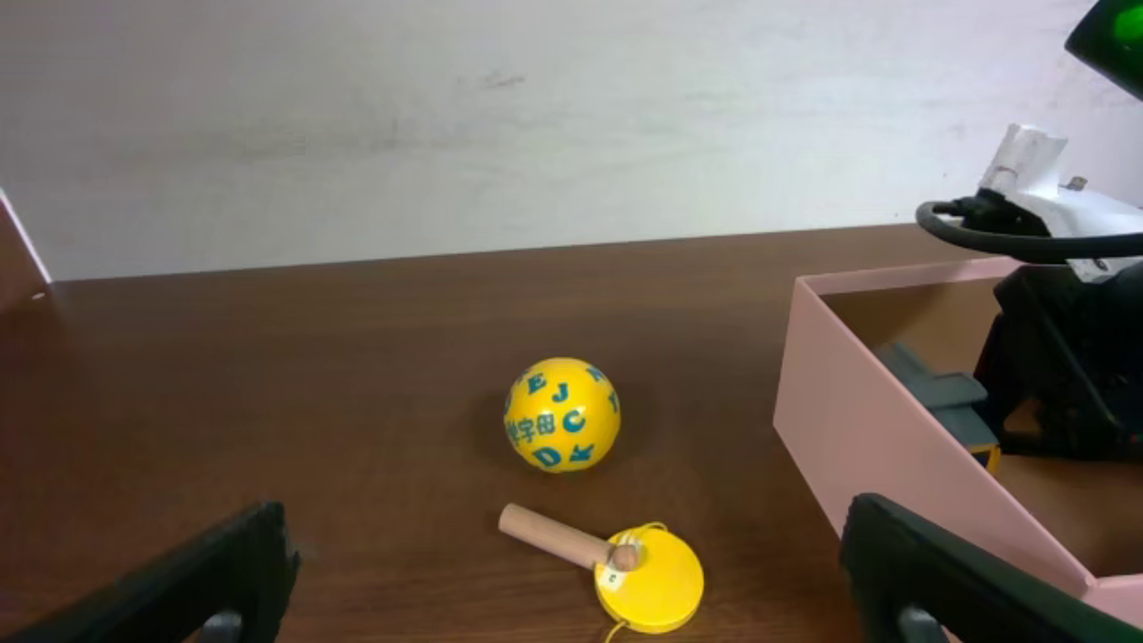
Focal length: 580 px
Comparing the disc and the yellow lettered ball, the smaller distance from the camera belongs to the disc.
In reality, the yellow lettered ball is 6.5 centimeters wide.
